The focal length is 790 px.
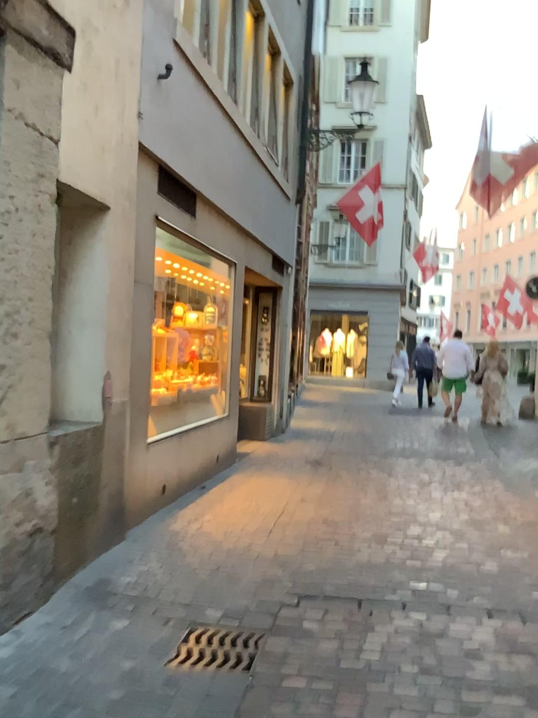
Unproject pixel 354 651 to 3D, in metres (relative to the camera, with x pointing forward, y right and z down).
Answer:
(3.50, 0.38, 1.31)

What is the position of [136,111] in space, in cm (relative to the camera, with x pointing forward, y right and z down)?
(476, -79, -147)

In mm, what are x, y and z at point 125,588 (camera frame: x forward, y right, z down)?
(4176, -767, 1222)

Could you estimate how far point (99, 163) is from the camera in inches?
176

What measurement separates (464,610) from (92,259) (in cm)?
284

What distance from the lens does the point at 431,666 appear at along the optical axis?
3.37 metres

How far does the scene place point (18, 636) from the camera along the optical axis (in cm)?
336

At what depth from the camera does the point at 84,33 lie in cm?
416

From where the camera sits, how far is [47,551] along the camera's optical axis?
3.81 metres

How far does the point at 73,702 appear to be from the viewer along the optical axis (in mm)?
2815

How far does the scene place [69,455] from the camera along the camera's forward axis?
4.14 metres

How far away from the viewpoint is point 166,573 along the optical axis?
4513mm

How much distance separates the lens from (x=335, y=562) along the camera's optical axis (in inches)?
195

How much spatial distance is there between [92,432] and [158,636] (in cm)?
137
